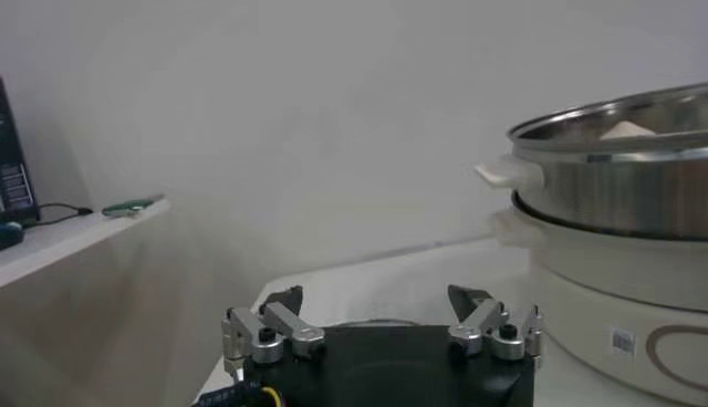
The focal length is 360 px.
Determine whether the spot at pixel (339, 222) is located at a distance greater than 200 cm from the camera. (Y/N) N
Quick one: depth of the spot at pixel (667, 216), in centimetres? About 23.5 cm
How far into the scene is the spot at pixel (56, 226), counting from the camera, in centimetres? About 54.7 cm
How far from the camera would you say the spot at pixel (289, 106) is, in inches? About 25.2 in
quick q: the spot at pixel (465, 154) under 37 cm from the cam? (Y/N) N
